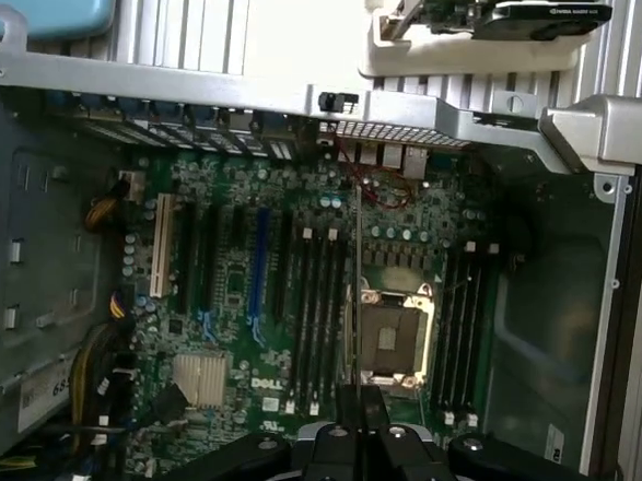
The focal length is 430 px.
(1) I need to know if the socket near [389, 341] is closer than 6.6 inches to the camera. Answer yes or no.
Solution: No
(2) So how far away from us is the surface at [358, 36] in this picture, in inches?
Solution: 14.9 inches
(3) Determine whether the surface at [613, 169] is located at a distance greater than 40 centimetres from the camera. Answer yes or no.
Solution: No
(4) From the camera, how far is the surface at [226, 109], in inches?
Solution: 10.0 inches
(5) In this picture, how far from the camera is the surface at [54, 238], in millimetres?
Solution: 281 millimetres
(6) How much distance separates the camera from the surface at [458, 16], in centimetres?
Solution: 31.6 centimetres
